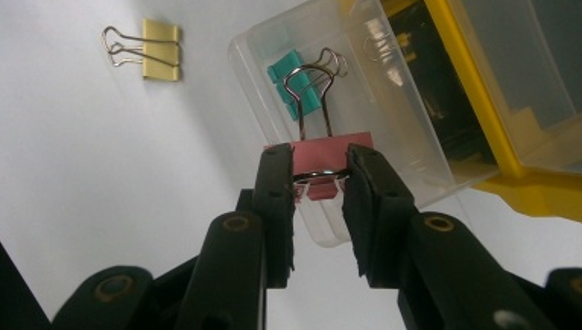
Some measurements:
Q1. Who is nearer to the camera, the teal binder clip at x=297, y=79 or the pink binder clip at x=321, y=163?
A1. The pink binder clip

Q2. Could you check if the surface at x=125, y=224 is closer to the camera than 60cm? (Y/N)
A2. Y

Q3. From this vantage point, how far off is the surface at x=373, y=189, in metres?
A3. 0.084m

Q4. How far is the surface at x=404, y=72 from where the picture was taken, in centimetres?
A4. 16.7cm

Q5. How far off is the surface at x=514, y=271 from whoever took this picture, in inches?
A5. 11.1in

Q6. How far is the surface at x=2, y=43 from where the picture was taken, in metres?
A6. 0.252m

